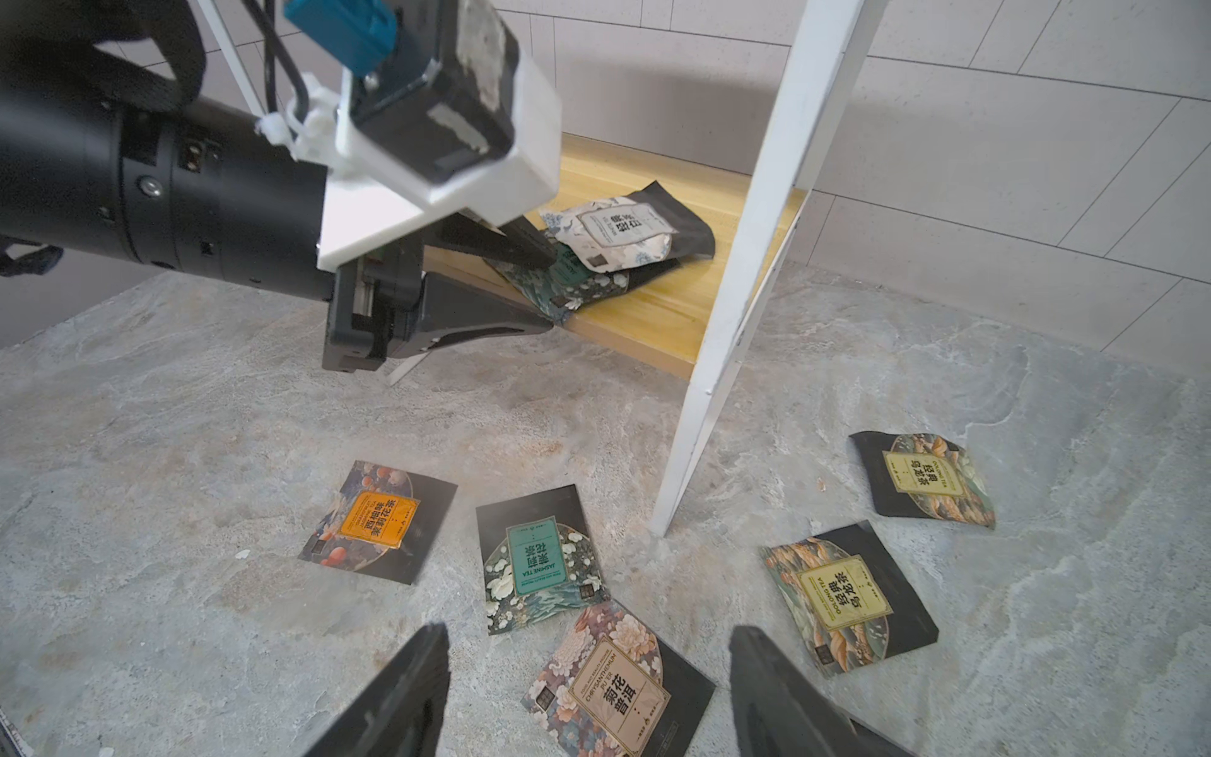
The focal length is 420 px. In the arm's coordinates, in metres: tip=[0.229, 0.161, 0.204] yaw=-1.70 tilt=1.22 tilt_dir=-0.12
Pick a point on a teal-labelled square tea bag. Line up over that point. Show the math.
Teal-labelled square tea bag: pixel (587, 282)
Going straight down, the gripper lands at: (595, 756)
Error right in the image ≈ -0.003 m
Error up in the image ≈ 0.175 m
Image right, in the arm's axes = (cos(yaw), sin(yaw)) = (cos(-1.70), sin(-1.70)) = (-0.129, -0.992)
Image up, in the arm's axes = (-sin(yaw), cos(yaw)) = (0.992, -0.129)
Move = error right * image right + error up * image up = -0.003 * (-0.129, -0.992) + 0.175 * (0.992, -0.129) = (0.174, -0.020) m
Goal = tip + move = (0.229, 0.161) + (0.174, -0.020) = (0.403, 0.141) m
Distance to move = sqrt(0.174^2 + (-0.020)^2) = 0.175 m
Lined up to begin with (within 0.02 m)? 0.175 >= 0.02, so no
